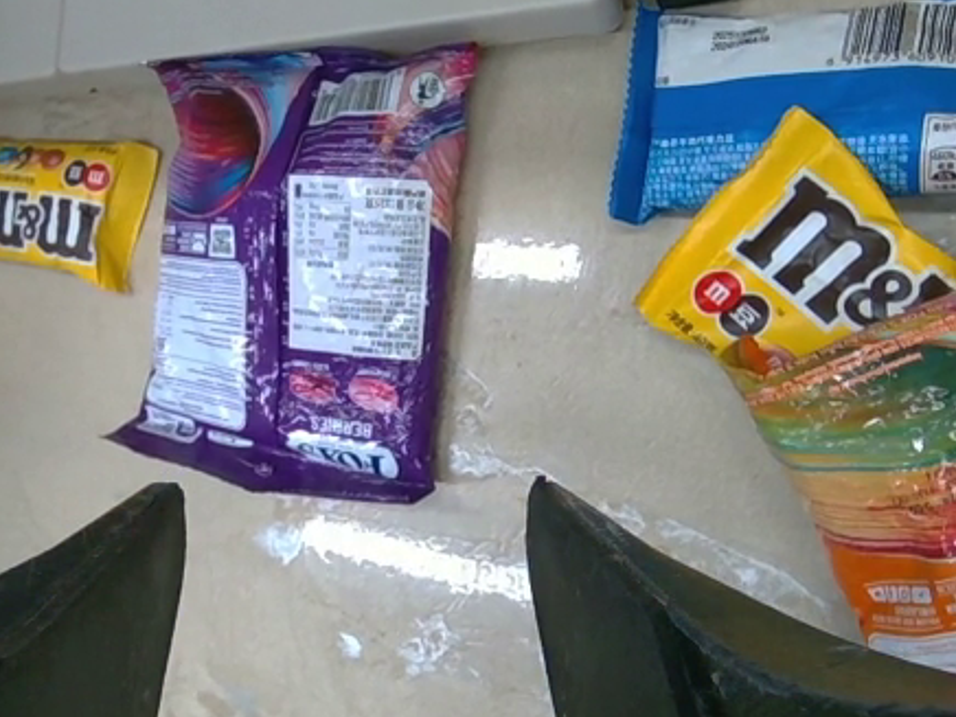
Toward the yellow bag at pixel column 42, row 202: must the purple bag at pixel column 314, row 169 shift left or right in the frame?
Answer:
left
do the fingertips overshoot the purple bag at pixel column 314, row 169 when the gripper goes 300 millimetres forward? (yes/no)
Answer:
Yes.
